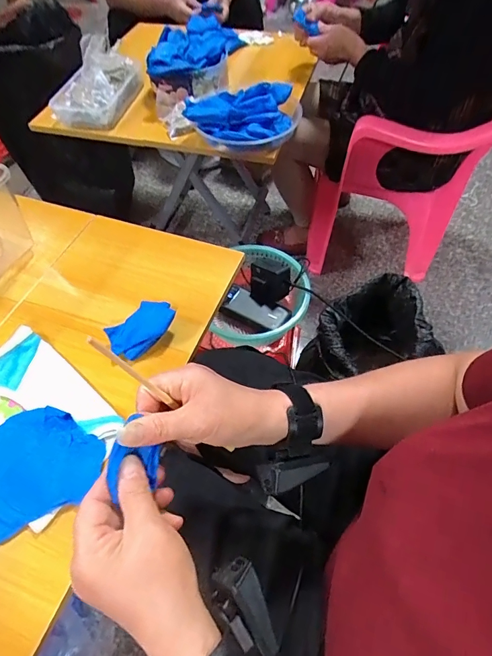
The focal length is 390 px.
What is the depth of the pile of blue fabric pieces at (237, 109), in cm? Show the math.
Edges: (182, 115), (292, 91)
Actual span ≈ 23.5 cm
Apparent span = sqrt((292 - 182)^2 + (115 - 91)^2) = 113 px
Depth = focal length * actual span / apparent span = 390 * 23.5 / 113 = 81.1 cm
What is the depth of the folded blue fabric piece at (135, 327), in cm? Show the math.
Edges: (111, 350), (172, 308)
Actual span ≈ 10.8 cm
Apparent span = sqrt((172 - 111)^2 + (350 - 308)^2) = 74 px
Depth = focal length * actual span / apparent span = 390 * 10.8 / 74 = 56.9 cm
